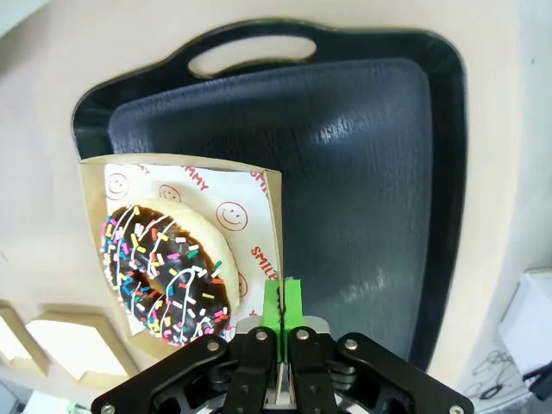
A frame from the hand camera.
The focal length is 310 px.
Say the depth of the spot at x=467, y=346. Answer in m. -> around 0.330 m
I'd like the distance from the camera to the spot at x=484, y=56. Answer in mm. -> around 184 mm
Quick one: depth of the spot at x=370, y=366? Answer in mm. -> around 85 mm
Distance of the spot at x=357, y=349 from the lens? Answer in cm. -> around 9.3 cm
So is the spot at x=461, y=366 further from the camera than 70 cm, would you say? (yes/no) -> no
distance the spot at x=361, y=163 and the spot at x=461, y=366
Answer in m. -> around 0.342 m
